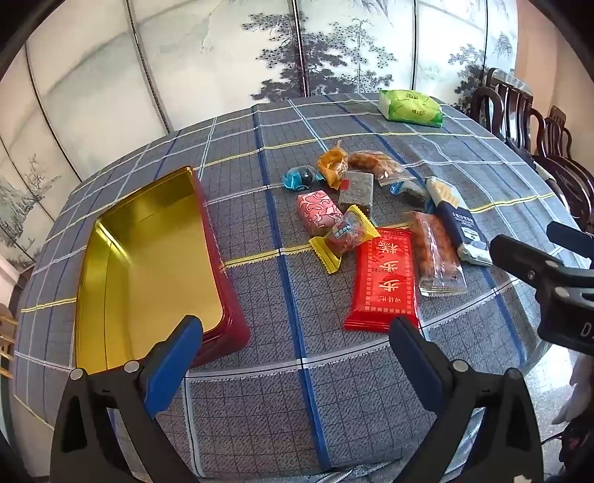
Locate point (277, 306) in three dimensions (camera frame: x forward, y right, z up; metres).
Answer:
(0.198, -0.016, -0.047)

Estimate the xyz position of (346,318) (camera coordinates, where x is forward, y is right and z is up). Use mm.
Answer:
(176, 41, -53)

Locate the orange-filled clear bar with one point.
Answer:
(438,253)

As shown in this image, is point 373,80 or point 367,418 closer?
point 367,418

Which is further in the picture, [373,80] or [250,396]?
[373,80]

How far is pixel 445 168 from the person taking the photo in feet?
0.932

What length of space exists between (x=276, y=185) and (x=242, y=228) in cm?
8.2

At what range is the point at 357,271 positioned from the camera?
0.195 metres

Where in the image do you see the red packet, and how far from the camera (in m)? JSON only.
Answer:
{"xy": [386, 279], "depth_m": 0.184}

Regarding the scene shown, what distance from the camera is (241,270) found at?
227mm

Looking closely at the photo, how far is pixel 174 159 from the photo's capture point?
1.456 feet

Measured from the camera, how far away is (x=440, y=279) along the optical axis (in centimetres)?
17.3

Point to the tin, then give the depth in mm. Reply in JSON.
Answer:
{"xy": [156, 260], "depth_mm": 257}

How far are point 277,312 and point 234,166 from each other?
271 millimetres

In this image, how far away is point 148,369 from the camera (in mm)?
61

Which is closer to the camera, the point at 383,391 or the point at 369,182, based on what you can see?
the point at 383,391

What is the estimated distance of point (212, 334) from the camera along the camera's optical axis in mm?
138

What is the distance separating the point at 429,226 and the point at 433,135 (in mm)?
291

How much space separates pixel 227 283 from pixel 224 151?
1.036 feet

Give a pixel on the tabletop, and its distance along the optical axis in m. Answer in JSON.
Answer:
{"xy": [371, 408], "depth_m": 0.134}

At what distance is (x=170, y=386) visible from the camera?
0.066 metres

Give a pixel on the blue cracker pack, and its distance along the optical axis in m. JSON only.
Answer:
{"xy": [458, 219], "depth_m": 0.191}
